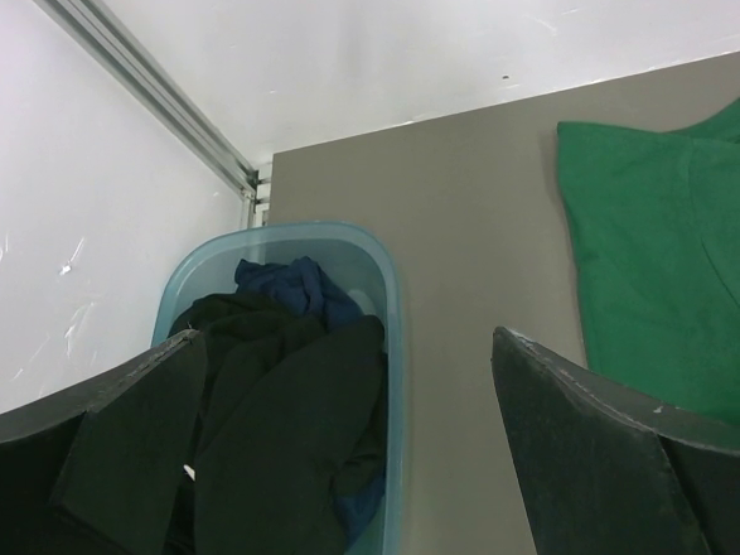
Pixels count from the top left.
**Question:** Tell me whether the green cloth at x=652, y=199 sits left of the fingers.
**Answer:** no

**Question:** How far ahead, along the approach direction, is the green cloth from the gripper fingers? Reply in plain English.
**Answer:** 10.0 inches forward.

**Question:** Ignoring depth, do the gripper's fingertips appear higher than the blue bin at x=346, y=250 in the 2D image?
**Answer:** No.

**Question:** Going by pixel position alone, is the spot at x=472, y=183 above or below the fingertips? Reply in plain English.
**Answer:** The spot at x=472, y=183 appears above the fingertips in the image.

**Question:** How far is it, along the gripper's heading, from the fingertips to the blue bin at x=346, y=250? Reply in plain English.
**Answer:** Approx. 9.6 inches.

